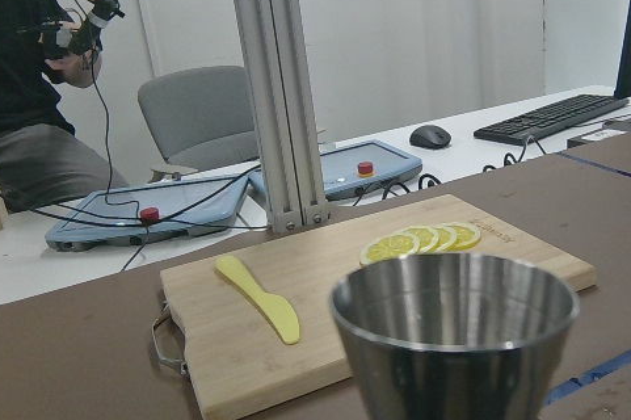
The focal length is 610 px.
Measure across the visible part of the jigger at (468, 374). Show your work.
Actual span ≈ 3.5 cm
Edge pixels: (353, 374), (550, 374)
Span in pixels = 550 - 353 = 197 px
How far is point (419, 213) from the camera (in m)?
0.674
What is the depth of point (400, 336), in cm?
14.2
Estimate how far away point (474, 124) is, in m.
1.528
